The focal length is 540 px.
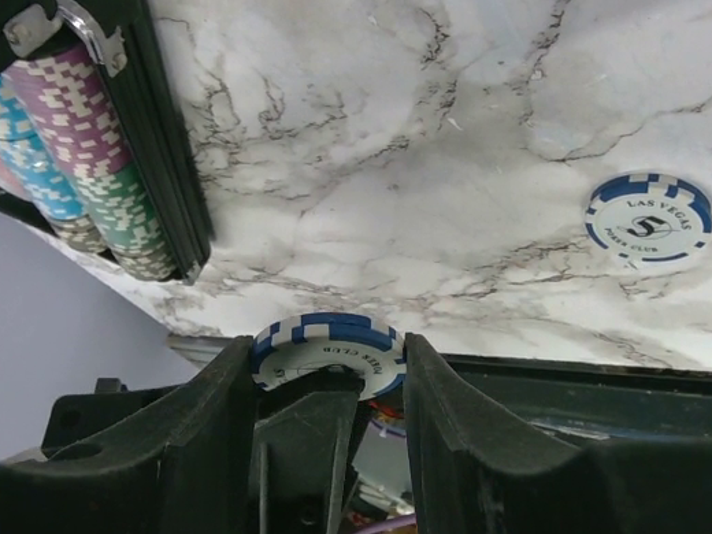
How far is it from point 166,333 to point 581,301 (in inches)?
21.98

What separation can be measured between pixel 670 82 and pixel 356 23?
0.095 m

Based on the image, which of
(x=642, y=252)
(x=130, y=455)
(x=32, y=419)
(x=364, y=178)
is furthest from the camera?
(x=32, y=419)

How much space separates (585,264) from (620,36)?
0.107 meters

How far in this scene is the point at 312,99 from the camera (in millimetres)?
212

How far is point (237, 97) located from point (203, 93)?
0.060 ft

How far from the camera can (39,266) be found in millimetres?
578

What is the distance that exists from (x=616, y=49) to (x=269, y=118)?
139mm

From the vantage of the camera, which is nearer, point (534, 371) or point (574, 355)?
point (574, 355)

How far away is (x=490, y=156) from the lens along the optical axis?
0.655ft

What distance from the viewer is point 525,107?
0.576 feet

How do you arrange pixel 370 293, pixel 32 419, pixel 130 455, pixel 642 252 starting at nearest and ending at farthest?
pixel 130 455 < pixel 642 252 < pixel 370 293 < pixel 32 419

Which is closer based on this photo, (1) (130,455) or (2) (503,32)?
(1) (130,455)

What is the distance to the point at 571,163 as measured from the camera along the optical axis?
0.612 feet

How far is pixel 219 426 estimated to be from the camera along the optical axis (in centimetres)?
9.0

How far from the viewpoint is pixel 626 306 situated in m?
0.240

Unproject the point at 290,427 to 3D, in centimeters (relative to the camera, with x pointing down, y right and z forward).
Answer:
(4.5, -1.8, 14.9)

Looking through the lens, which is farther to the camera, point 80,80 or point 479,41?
point 80,80

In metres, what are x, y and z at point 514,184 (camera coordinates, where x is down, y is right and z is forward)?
(-0.032, 0.060, 0.206)

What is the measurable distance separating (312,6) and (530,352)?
0.738 feet

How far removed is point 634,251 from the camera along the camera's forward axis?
0.200 meters

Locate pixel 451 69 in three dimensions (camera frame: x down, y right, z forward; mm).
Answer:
(-64, 31, 175)

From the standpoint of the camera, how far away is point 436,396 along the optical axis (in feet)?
0.314
